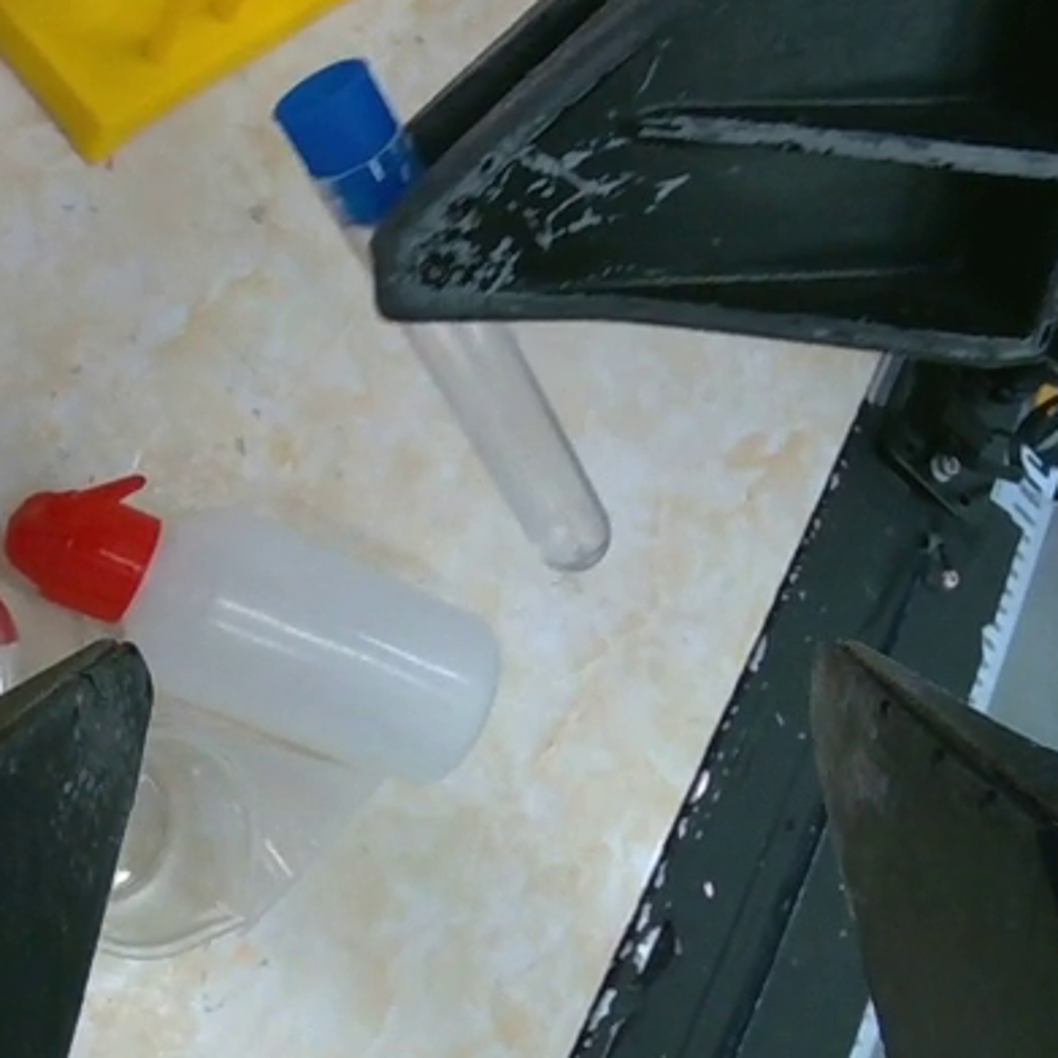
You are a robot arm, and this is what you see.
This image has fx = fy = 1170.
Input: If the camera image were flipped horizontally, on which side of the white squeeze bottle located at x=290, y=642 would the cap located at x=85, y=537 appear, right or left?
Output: right
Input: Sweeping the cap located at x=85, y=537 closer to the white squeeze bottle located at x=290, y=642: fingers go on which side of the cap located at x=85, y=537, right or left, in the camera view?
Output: left
